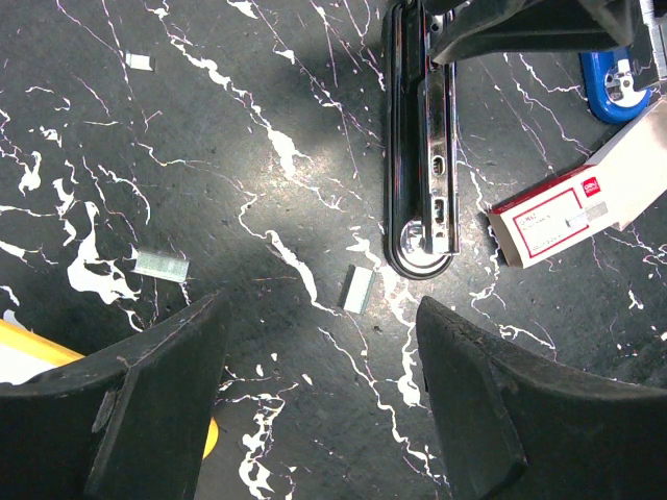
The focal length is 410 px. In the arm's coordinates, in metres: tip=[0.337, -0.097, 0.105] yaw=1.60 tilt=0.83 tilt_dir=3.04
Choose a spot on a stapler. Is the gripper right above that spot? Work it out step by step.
Stapler: pixel (421, 177)
Going straight down, the gripper lands at: (301, 277)
Offset right in the picture: about 0.063 m
Offset up in the picture: about 0.056 m
Picture right, in the arm's axes = (cos(yaw), sin(yaw)) = (cos(1.60), sin(1.60)) = (-0.029, 1.000)
Picture up, in the arm's axes = (-sin(yaw), cos(yaw)) = (-1.000, -0.029)
Move = offset right * picture right + offset up * picture up = 0.063 * (-0.029, 1.000) + 0.056 * (-1.000, -0.029) = (-0.058, 0.061) m
Target = tip + move = (0.337, -0.097) + (-0.058, 0.061) = (0.279, -0.036) m
Distance to move = sqrt((-0.058)^2 + 0.061^2) = 0.084 m
Lined up (within 0.02 m)? 0.084 >= 0.02, so no
